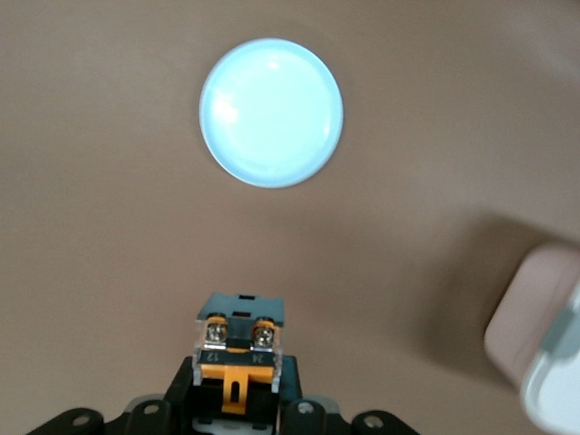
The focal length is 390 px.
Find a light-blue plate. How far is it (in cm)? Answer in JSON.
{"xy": [271, 112], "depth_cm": 52.4}
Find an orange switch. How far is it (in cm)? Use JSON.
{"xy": [237, 362], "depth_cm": 12.8}
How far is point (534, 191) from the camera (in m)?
0.56
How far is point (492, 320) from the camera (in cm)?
58.8
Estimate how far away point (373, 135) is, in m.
0.54
